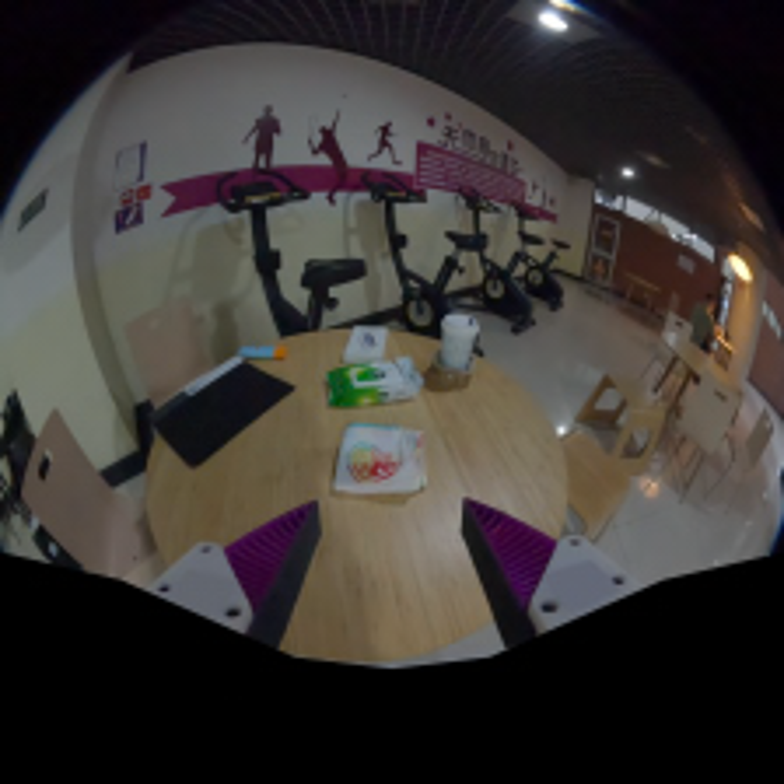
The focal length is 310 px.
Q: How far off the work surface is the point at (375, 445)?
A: Its height is 30 millimeters.
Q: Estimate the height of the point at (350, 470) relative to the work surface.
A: It's 23 millimeters up.
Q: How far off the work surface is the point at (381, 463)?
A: Its height is 25 millimeters.
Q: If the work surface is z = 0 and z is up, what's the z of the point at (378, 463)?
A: It's 25 millimeters up.
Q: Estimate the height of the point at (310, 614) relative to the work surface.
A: It's 0 millimeters up.
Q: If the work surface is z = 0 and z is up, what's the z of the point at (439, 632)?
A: It's 0 millimeters up.
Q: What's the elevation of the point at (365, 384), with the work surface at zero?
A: Its height is 39 millimeters.
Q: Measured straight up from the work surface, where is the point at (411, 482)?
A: It's 17 millimeters up.
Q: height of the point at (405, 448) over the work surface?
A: It's 25 millimeters up.
